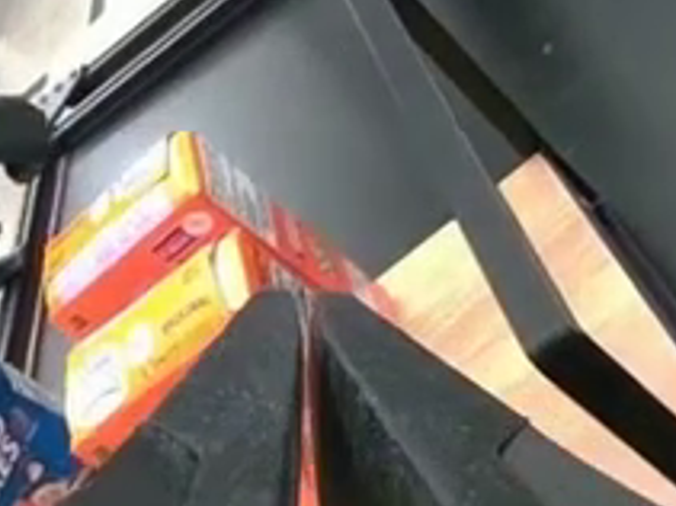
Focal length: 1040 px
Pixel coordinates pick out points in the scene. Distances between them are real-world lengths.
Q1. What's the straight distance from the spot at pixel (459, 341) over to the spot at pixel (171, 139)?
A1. 0.132 m

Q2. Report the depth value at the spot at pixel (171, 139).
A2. 0.355 m

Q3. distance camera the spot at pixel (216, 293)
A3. 0.288 m

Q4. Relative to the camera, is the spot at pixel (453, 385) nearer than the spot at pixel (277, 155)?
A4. yes

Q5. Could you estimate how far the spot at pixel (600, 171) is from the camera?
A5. 0.458 m

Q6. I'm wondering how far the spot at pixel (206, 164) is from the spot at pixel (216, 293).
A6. 0.077 m

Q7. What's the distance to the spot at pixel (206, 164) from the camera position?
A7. 0.352 m

